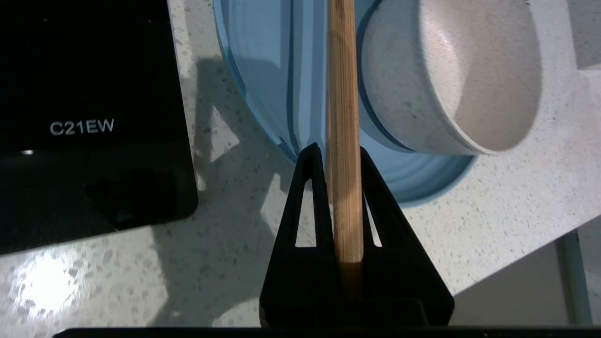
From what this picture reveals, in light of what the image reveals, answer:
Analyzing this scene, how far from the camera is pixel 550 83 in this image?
313 millimetres

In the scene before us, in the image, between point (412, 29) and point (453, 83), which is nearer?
point (412, 29)

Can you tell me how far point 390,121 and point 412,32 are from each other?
49mm

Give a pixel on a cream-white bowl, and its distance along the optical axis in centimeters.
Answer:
(450, 70), 21.4 centimeters

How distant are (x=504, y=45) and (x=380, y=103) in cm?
10.2

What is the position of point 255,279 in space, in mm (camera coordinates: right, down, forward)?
(-22, 52, 149)

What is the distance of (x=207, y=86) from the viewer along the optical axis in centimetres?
15.0

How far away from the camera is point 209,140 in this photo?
14.8cm

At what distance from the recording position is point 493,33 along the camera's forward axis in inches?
7.76

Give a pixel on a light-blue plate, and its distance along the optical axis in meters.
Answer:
(263, 56), 0.156 meters

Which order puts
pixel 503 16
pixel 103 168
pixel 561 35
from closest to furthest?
1. pixel 103 168
2. pixel 503 16
3. pixel 561 35

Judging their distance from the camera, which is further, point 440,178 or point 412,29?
point 440,178

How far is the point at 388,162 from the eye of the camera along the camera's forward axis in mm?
190

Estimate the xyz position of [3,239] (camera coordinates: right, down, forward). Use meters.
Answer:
(-0.102, 0.023, 0.104)

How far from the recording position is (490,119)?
191 millimetres

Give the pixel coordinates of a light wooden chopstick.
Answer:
(342,94)

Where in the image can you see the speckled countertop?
[141,263]

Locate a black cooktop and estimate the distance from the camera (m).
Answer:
(85, 118), 0.119 m

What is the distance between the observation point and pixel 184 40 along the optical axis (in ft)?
0.481

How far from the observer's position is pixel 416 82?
0.139 meters

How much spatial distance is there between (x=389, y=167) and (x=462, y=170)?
0.156 feet

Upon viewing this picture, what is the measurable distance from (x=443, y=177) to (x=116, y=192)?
179mm
